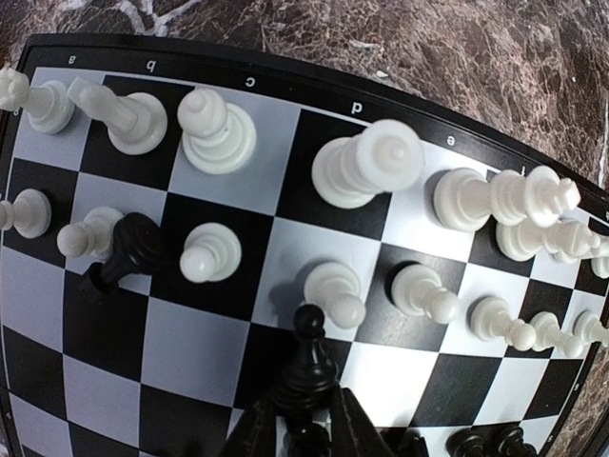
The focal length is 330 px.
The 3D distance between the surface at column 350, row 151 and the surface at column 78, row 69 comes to 9.2 centimeters.
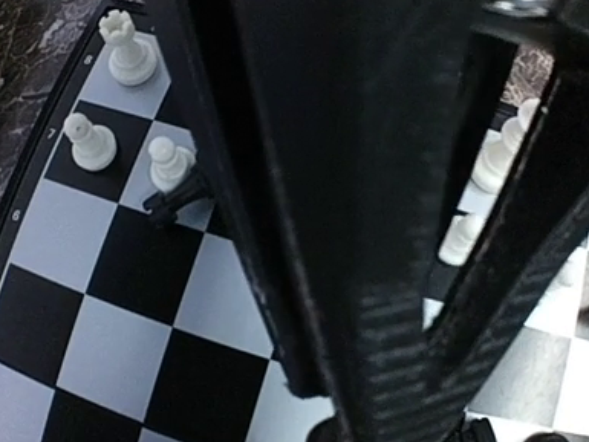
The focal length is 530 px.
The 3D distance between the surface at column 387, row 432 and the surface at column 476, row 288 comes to 2.4 centimeters.
